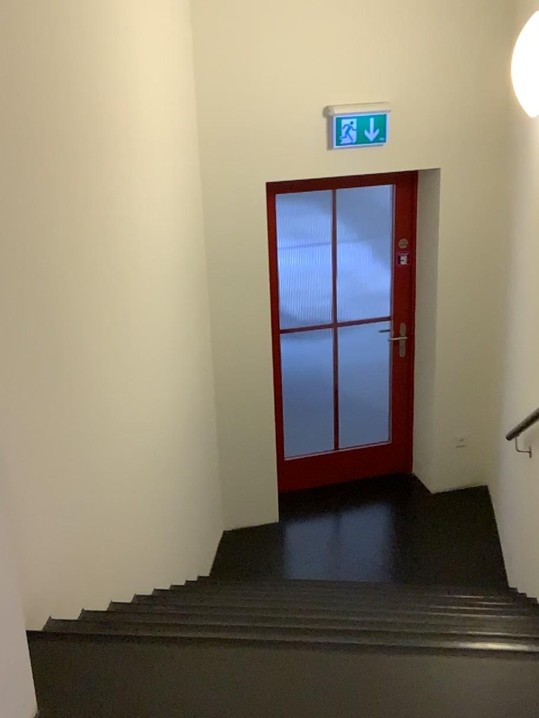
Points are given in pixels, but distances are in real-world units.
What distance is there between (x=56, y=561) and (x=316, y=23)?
316 cm

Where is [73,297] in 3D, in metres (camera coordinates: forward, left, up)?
(2.97, 0.61, 0.20)

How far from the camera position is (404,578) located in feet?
15.2

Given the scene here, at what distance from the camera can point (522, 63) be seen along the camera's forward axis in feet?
12.9

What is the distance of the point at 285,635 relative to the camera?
2.55m

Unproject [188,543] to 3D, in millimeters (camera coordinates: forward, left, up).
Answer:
(4583, 391, -890)

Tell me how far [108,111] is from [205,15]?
1620mm

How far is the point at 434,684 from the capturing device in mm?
2238

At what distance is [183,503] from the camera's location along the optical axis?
14.5 feet

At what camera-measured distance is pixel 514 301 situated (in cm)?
469

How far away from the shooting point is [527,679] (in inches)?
88.2

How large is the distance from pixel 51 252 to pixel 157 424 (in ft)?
4.28

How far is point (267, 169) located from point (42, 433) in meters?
2.61

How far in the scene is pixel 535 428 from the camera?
394cm

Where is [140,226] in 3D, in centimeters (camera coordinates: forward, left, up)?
(367, 50, 52)

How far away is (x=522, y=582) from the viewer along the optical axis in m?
4.37
